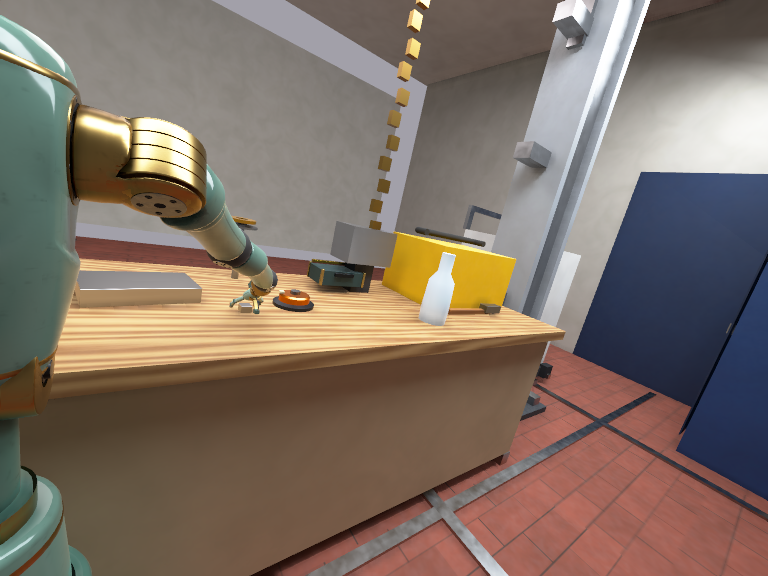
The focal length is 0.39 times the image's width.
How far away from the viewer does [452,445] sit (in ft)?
5.040

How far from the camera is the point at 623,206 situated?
418.9 cm

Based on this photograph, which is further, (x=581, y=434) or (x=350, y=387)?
(x=581, y=434)

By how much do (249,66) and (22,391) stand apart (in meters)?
8.038

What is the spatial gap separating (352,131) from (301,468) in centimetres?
844.9

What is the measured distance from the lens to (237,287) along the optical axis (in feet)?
4.083

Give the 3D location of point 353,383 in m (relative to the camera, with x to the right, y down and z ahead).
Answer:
(-0.100, 0.313, 1.041)

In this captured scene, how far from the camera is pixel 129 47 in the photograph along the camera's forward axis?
213.87 inches

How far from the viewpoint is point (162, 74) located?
5769 millimetres

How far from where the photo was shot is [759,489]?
2.222 m

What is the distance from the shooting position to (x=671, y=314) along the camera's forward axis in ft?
12.317

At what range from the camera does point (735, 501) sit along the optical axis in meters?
2.087

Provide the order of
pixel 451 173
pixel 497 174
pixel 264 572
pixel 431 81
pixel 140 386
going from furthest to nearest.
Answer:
pixel 431 81
pixel 451 173
pixel 497 174
pixel 264 572
pixel 140 386

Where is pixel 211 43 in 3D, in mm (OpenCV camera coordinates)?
(-3269, -4634, 6027)

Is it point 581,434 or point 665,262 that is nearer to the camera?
point 581,434

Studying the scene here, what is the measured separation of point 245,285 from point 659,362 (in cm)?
471.2

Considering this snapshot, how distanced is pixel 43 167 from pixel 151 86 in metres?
7.561

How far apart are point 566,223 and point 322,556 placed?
96.75 inches

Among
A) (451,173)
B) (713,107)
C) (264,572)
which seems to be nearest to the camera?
(264,572)

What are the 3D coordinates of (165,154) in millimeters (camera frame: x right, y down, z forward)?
(-248, -152, 361)

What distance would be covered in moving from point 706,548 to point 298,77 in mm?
8831

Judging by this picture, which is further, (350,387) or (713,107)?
(713,107)

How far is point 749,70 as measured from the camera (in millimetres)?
3359
